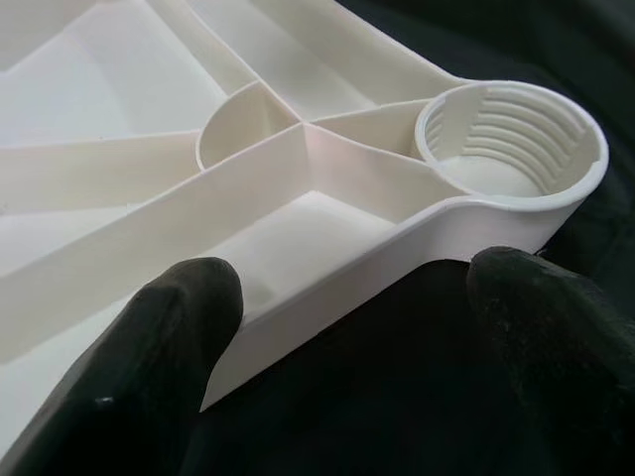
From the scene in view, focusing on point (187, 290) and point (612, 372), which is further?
point (187, 290)

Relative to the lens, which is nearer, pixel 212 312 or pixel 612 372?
pixel 612 372

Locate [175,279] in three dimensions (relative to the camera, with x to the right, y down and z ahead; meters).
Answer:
(-0.027, 0.008, 0.078)

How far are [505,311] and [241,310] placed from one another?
6.1cm

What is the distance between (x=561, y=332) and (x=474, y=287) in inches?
1.19

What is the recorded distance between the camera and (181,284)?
7.6 centimetres

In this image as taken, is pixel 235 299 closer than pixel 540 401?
No

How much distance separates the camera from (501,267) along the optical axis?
87mm

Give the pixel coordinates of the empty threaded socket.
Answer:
(511,144)

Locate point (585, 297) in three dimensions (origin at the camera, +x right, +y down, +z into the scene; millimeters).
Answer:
(45, 10, 67)

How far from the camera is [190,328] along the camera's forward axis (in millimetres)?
71

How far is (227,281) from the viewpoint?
9.3cm

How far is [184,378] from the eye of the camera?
6.8cm

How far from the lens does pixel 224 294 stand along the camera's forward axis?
3.56 inches

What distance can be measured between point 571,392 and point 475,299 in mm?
34

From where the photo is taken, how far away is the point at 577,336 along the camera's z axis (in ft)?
0.21

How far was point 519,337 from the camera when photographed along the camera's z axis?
0.08 meters

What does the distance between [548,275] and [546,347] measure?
0.043 ft
